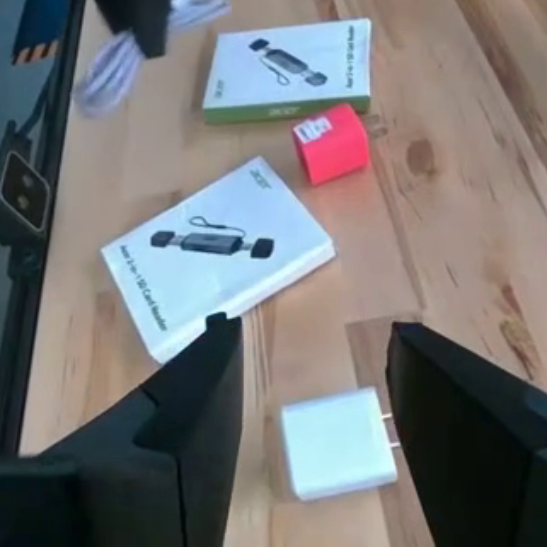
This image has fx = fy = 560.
If the robot picked up the white cube at (336, 443) and carried it over to the pink cube at (331, 142), would it move up or down in the image? Up.
Does the pink cube at (331, 142) stay within the width that fits between gripper fingers opened to 2 cm? No.
Is the white cube at (336, 443) too wide to fit in a gripper that opens to 7 cm? No.
